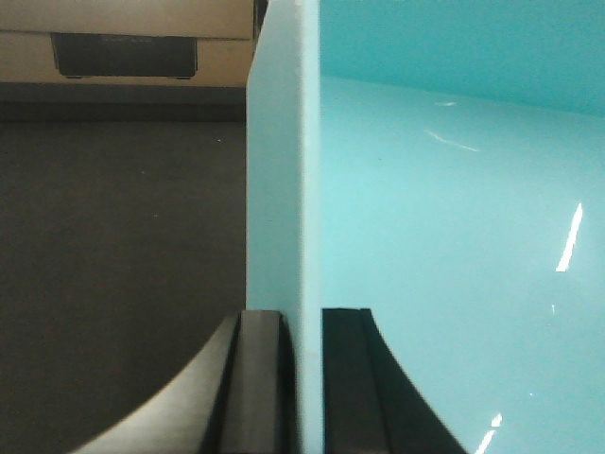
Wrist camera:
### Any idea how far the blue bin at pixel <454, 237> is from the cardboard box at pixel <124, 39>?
My estimate is 87.4 cm.

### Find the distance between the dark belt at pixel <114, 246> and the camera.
Approximately 64.0 cm.

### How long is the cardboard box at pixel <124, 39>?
Probably 25.7 cm.

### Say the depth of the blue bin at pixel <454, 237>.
It's about 22.6 cm away.

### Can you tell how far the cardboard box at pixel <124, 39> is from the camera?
The camera is 92.0 cm from the cardboard box at pixel <124, 39>.

